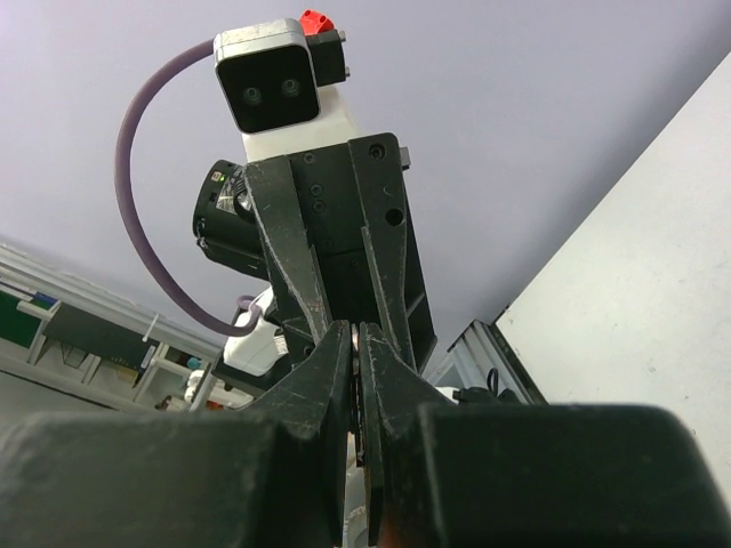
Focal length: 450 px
camera range to the spot at <316, 308> = 17 cm.
distance camera to the spot at <704, 367> = 50 cm.
dist the spot at <464, 209> to the spot at <704, 367> = 41 cm.
